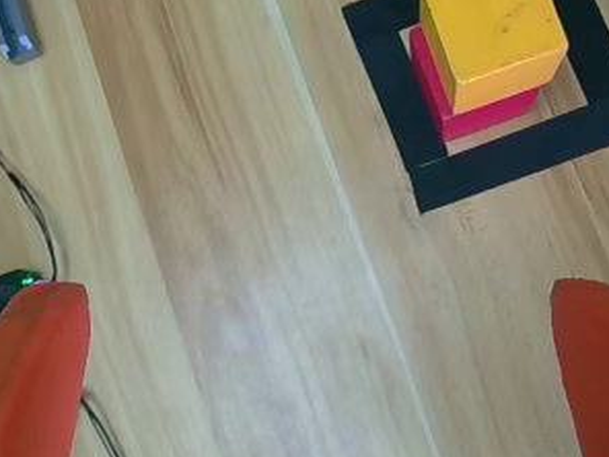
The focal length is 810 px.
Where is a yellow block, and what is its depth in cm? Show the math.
Pixel: (488, 15)
Edge pixels: (433, 50), (555, 6)
Span in pixels = sqrt((555 - 433)^2 + (50 - 6)^2) = 130 px
Physical span: about 4.3 cm
Depth = focal length * physical span / span in pixels = 810 * 4.3 / 130 = 26.8 cm
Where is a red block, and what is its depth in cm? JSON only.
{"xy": [457, 124], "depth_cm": 32.9}
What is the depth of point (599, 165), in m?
0.340
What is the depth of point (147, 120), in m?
0.379
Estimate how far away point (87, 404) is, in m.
0.370
